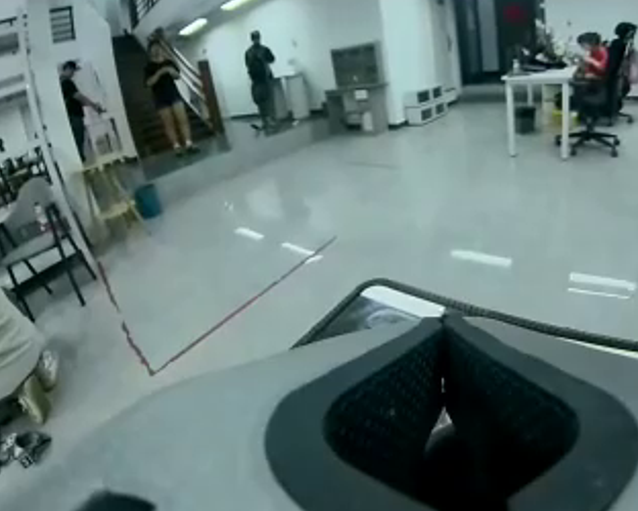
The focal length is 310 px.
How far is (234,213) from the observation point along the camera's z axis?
271.0 cm

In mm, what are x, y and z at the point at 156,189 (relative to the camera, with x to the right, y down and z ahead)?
(-1646, -577, 3139)

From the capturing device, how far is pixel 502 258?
1371 millimetres

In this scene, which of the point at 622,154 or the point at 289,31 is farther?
the point at 289,31

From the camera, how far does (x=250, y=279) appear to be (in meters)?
1.852

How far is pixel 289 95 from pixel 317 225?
3328 mm

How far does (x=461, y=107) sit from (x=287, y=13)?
11.192 feet

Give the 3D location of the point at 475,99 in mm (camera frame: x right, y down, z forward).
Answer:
(2934, -3014, 4956)

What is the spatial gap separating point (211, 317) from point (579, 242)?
191.0cm

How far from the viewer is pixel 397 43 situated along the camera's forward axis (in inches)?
141.03

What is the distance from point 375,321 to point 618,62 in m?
2.883

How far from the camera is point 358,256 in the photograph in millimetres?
1751

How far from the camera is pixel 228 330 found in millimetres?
1543

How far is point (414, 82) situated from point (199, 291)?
4.109 metres

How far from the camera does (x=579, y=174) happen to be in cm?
173.5

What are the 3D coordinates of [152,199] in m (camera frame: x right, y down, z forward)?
(-1.640, -0.466, 3.075)

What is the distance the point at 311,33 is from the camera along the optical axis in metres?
4.046

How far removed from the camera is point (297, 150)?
412.1cm

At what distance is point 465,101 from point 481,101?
363 mm

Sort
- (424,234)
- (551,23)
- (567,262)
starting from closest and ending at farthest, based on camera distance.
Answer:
(567,262) → (424,234) → (551,23)

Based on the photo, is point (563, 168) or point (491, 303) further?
point (563, 168)

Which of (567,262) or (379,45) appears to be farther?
(379,45)

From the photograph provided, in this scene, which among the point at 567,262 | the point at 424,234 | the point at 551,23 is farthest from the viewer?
the point at 551,23
